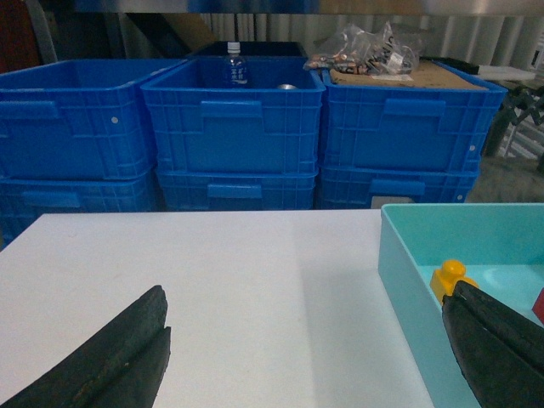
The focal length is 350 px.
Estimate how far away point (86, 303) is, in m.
0.432
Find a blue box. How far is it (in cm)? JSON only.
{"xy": [25, 199], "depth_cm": 62.6}
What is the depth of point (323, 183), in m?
0.702
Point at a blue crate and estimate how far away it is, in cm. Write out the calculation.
Location: (212, 127)
Opposite edges: (151, 116), (319, 116)
Size in pixels = 319 - 151 = 168 px
Real size ≈ 28.9 cm
Depth = focal length × real size / size in pixels = 350 × 28.9 / 168 = 60.2 cm
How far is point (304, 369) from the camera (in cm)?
35.1
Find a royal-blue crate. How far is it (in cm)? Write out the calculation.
Location: (189, 191)
Opposite edges: (162, 191), (313, 191)
Size in pixels = 313 - 162 = 151 px
Real size ≈ 29.2 cm
Depth = focal length × real size / size in pixels = 350 × 29.2 / 151 = 67.7 cm
